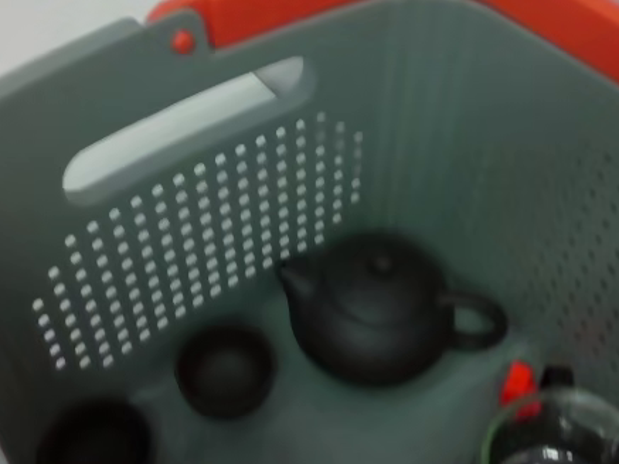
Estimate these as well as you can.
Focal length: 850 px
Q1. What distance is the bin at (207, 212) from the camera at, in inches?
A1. approximately 14.5 in

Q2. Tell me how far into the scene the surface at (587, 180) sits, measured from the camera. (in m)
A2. approximately 0.342 m

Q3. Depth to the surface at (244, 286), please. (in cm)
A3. approximately 41.4 cm

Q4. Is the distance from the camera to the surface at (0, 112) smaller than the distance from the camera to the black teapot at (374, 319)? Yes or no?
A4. yes

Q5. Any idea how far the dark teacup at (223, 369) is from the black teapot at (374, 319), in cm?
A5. approximately 7.9 cm

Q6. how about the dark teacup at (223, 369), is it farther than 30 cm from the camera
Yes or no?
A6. yes

